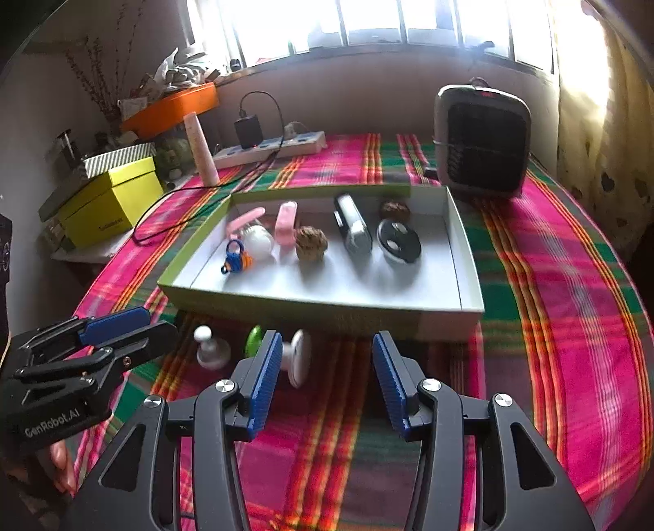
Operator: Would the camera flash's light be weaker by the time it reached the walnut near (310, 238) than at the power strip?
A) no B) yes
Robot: A
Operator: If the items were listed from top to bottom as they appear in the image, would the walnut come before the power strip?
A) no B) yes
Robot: A
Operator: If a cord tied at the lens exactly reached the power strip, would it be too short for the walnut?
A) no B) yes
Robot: A
